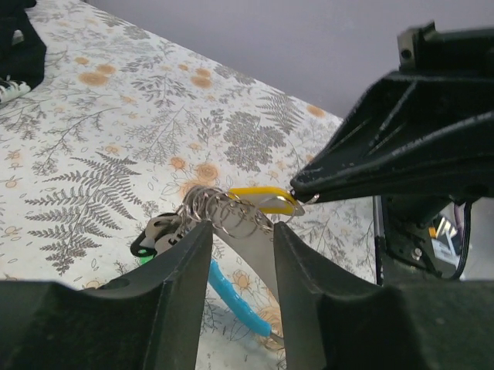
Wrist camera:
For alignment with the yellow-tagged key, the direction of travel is right.
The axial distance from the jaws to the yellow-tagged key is 17 mm.
